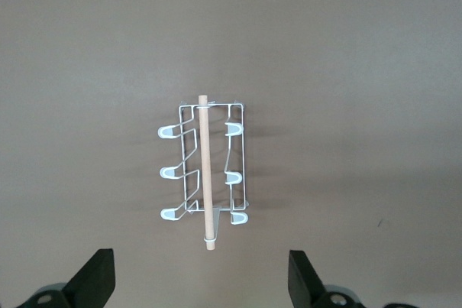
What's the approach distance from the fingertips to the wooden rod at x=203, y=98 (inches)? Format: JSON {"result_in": 12}
